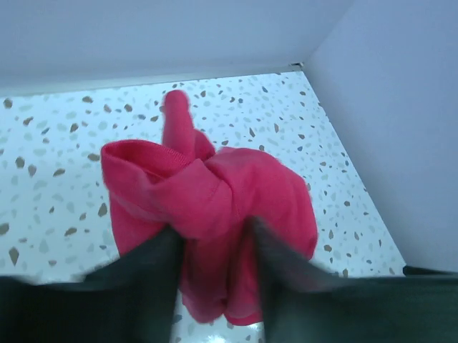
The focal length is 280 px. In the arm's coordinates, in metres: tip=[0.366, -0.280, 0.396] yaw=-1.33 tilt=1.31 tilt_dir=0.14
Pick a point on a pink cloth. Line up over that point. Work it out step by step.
Pink cloth: pixel (215, 186)
Spot straight below the gripper: (218, 219)
Error right in the image ≈ -0.009 m
Error up in the image ≈ 0.007 m
Image right, in the arm's axes = (cos(yaw), sin(yaw)) = (cos(-1.33), sin(-1.33)) = (0.238, -0.971)
Image up, in the arm's axes = (-sin(yaw), cos(yaw)) = (0.971, 0.238)
Move = error right × image right + error up × image up = -0.009 × (0.238, -0.971) + 0.007 × (0.971, 0.238) = (0.005, 0.010) m
Target = tip + move = (0.366, -0.280) + (0.005, 0.010) = (0.371, -0.270) m
Distance to move = √(0.005² + 0.010²) = 0.011 m
Lined up to begin with (within 0.02 m)? 0.011 < 0.02, so yes
